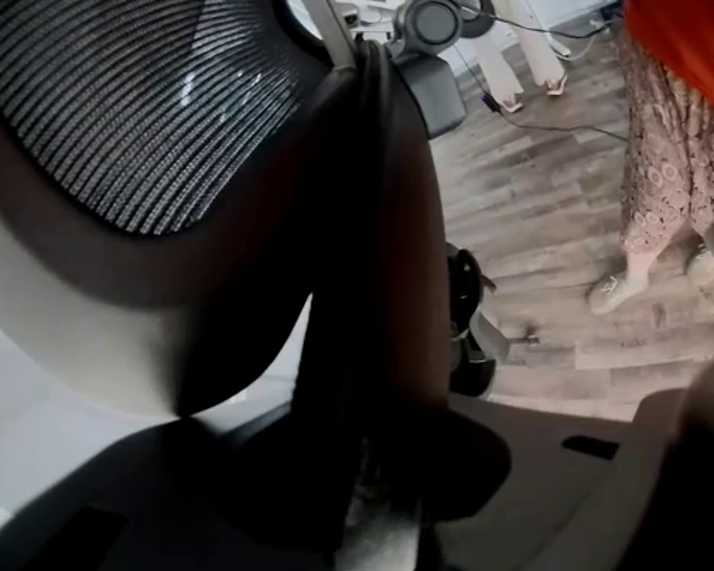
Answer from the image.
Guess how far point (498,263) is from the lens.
87.8 cm.
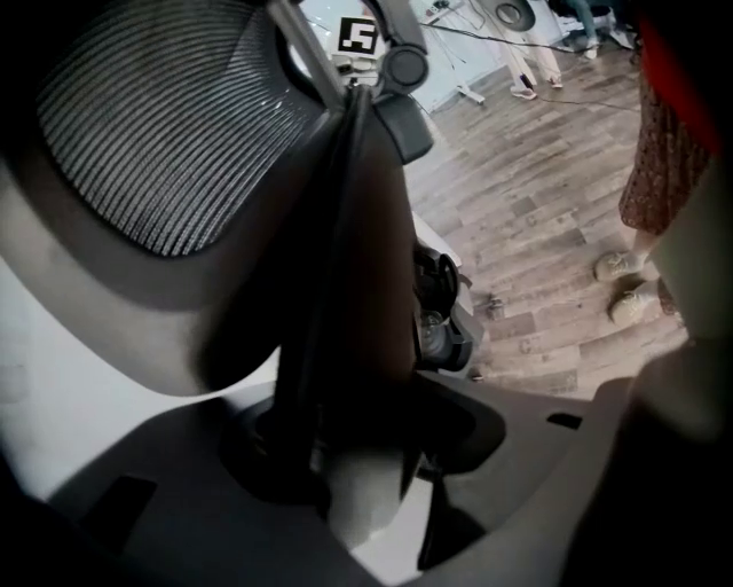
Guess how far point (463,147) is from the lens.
105.2 cm.
